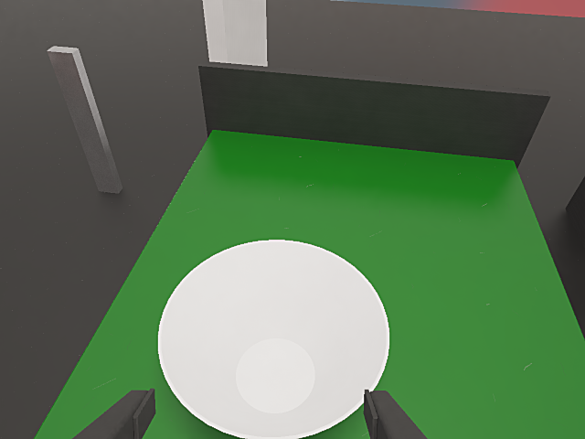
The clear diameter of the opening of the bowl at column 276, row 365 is 18.5 centimeters.
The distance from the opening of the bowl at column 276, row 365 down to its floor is 8.9 centimeters.
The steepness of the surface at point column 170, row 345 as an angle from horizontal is 61 deg.
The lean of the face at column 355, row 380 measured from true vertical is 31 deg.
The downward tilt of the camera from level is 42 deg.
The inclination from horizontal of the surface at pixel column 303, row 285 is 59 deg.
